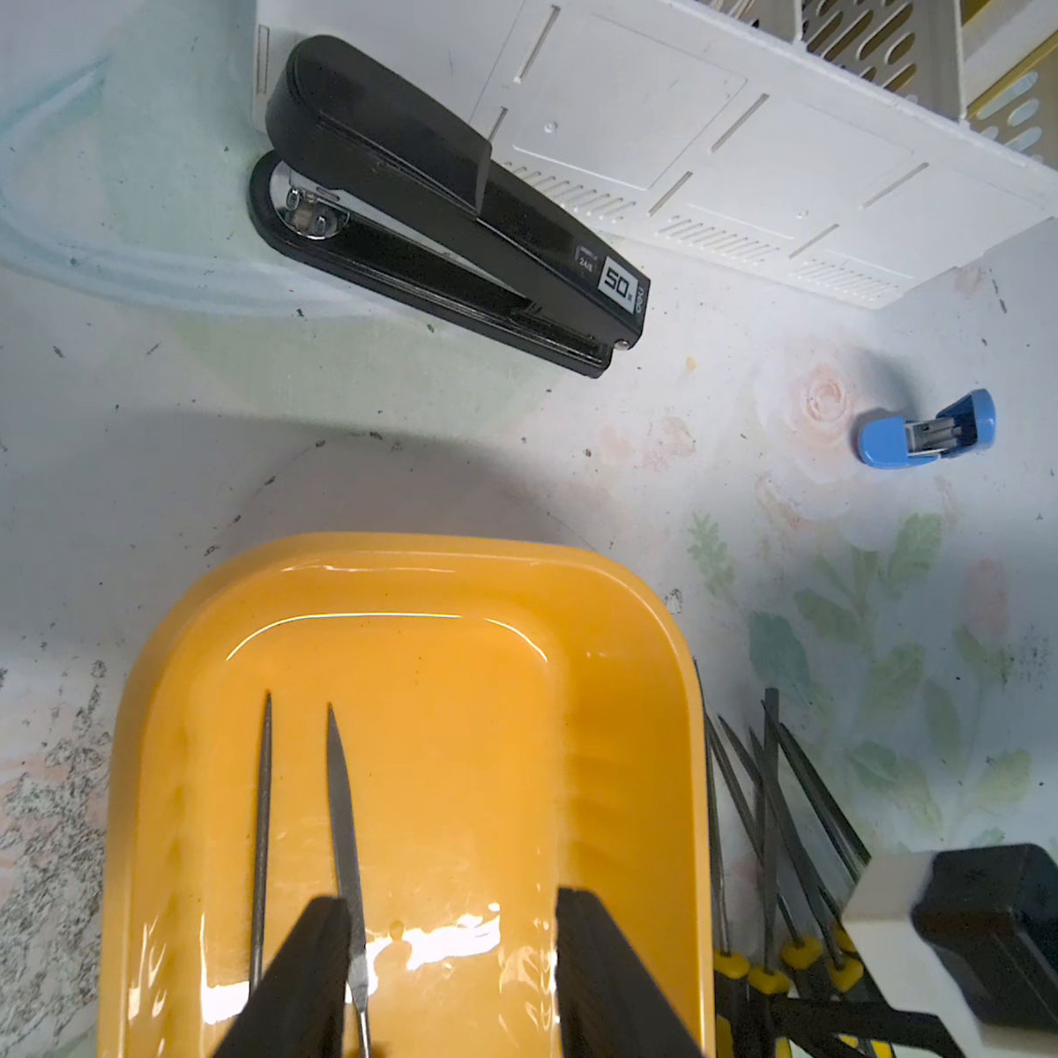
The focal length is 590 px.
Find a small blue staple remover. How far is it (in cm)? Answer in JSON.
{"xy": [896, 443], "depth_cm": 30.7}
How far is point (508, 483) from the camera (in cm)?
24.2
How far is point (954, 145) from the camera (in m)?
0.217
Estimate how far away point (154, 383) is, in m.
0.201
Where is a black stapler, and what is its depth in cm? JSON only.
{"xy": [378, 192], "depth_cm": 18.3}
